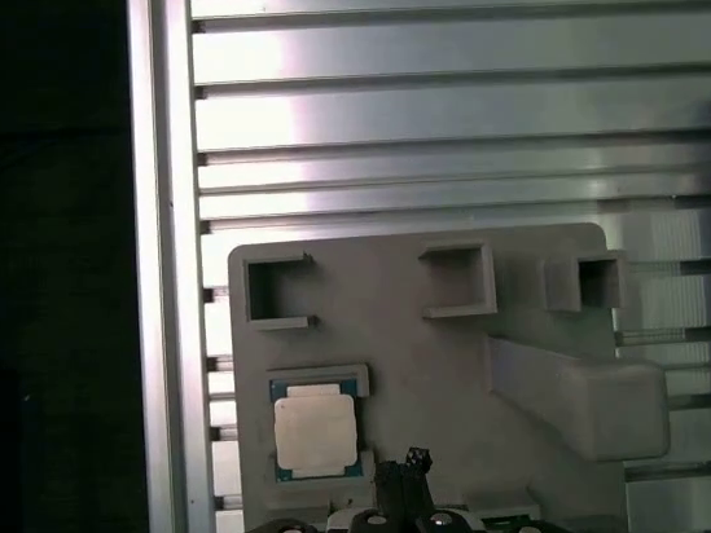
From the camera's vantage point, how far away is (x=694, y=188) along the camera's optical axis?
0.990ft

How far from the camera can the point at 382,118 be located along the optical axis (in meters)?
0.30

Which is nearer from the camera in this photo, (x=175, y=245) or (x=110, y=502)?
(x=175, y=245)

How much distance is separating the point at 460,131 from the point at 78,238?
1.08 meters

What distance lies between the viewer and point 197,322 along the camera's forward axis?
0.975ft

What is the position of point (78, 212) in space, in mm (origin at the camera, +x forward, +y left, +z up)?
(1151, 615, 119)

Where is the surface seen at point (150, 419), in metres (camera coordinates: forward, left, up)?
(0.293, 0.117, -0.088)

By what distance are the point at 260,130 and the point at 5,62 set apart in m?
1.18

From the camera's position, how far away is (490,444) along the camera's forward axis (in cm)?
28.6

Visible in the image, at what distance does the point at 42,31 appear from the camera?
116.5cm

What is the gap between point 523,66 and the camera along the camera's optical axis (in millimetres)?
306

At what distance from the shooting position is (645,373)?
0.15 metres

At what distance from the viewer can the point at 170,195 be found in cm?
30.4

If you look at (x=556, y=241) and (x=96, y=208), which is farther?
(x=96, y=208)

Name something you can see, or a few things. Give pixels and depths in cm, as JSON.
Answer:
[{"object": "cpu", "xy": [316, 434], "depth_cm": 27.1}]

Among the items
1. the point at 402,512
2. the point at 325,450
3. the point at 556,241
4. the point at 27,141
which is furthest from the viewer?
the point at 27,141

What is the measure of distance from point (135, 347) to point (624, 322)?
1.06 meters

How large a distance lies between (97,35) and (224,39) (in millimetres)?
1056
